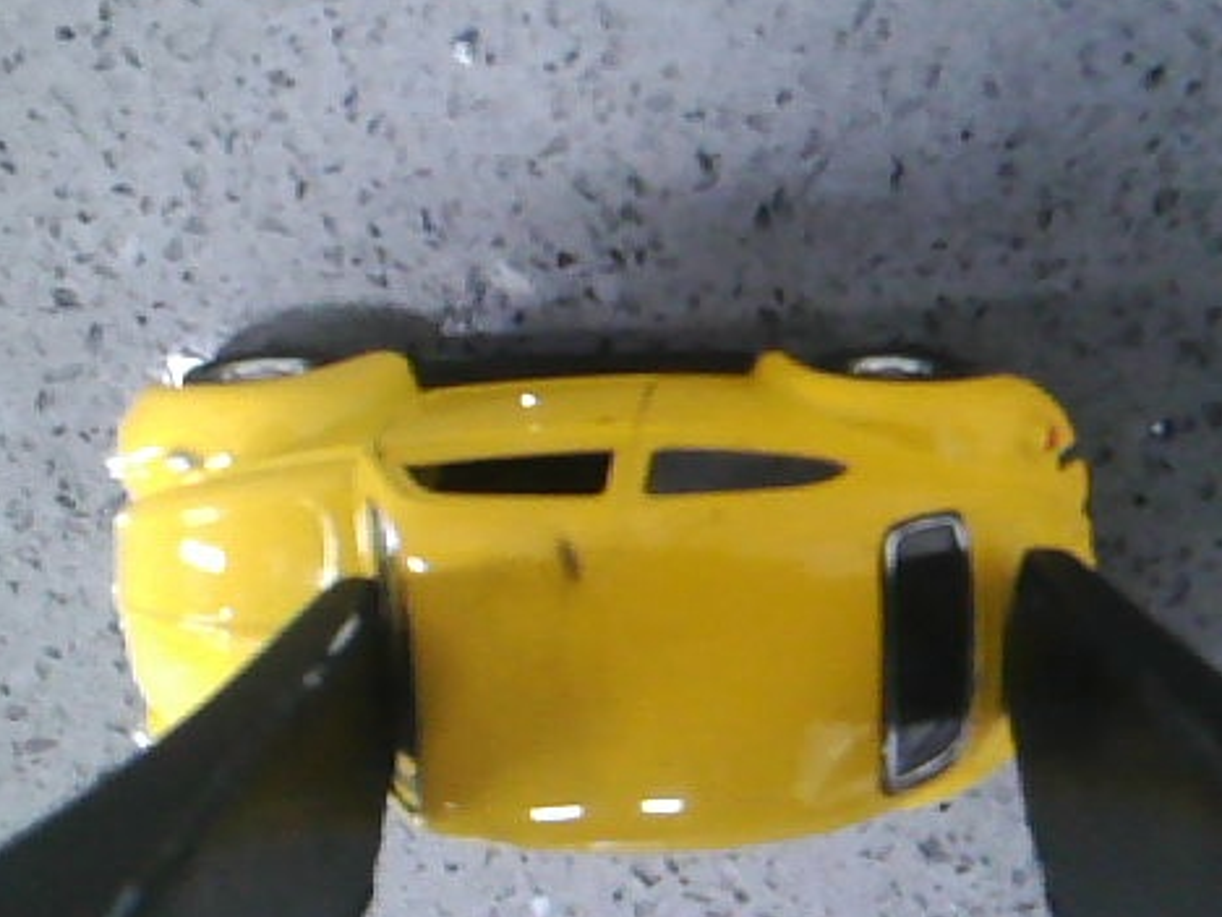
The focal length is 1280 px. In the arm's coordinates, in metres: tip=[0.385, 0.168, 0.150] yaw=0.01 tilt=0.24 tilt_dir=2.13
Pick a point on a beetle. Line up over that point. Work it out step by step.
Beetle: at (607, 604)
Where the gripper would land: (725, 665)
Gap right in the image ≈ -0.010 m
Gap up in the image ≈ 0.008 m
Image right, in the arm's axes = (cos(yaw), sin(yaw)) = (cos(0.01), sin(0.01)) = (1.000, 0.010)
Image up, in the arm's axes = (-sin(yaw), cos(yaw)) = (-0.010, 1.000)
Move = gap right × image right + gap up × image up = -0.010 × (1.000, 0.010) + 0.008 × (-0.010, 1.000) = (-0.010, 0.008) m
Goal = tip + move = (0.385, 0.168) + (-0.010, 0.008) = (0.375, 0.176) m
Distance to move = √((-0.010)² + 0.008²) = 0.013 m
Lined up before the move (within 0.02 m)? 0.013 < 0.02, so yes
